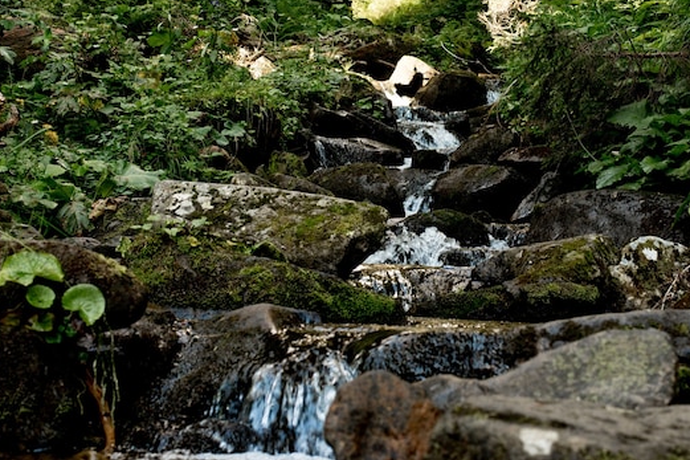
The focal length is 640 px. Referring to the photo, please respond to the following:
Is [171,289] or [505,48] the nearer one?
[171,289]

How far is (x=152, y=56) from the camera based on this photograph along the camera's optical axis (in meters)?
9.86

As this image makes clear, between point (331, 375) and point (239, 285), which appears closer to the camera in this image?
point (331, 375)

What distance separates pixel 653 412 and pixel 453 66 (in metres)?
16.5

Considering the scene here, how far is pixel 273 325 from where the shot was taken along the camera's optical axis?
407cm

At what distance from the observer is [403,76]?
52.4 ft

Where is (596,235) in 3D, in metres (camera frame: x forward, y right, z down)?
(6.30, 2.44, 0.05)

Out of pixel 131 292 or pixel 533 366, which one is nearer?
pixel 533 366

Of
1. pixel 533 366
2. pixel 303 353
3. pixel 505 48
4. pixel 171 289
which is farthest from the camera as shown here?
pixel 505 48

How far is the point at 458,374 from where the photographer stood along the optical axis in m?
3.75

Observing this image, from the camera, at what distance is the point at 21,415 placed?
124 inches

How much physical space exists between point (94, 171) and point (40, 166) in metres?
1.05

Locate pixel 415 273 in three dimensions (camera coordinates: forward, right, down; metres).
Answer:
(6.55, 0.71, 0.44)

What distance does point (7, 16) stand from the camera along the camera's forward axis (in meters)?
8.25

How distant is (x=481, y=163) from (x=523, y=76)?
3213 mm

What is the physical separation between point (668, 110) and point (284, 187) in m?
4.72

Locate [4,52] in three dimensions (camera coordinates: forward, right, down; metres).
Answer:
(6.33, -3.41, -1.78)

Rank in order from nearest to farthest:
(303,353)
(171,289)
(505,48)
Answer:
1. (303,353)
2. (171,289)
3. (505,48)

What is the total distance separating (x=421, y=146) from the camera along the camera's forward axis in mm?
13192

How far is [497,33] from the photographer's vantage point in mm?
15474

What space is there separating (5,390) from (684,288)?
16.9 ft

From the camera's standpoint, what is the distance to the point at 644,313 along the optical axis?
11.2ft

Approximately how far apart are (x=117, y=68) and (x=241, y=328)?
16.9ft
